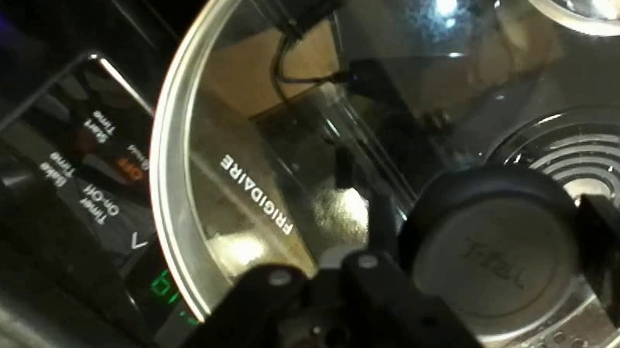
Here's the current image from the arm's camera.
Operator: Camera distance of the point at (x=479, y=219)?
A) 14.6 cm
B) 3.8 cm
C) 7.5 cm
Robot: A) 14.6 cm
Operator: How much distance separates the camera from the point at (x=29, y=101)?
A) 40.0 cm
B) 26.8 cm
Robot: B) 26.8 cm
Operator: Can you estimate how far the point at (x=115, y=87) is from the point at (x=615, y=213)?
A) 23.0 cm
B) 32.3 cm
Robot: A) 23.0 cm
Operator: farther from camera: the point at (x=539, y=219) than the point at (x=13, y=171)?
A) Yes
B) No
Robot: B) No
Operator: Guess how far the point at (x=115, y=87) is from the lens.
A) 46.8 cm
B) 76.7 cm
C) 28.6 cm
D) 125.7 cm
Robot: C) 28.6 cm
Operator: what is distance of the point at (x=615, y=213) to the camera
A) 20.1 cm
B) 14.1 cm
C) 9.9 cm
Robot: B) 14.1 cm
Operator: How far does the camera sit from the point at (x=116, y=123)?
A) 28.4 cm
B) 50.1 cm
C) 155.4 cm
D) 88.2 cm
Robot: A) 28.4 cm
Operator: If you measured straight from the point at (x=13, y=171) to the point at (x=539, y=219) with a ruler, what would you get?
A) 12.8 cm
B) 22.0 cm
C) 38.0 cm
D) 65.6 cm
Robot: B) 22.0 cm
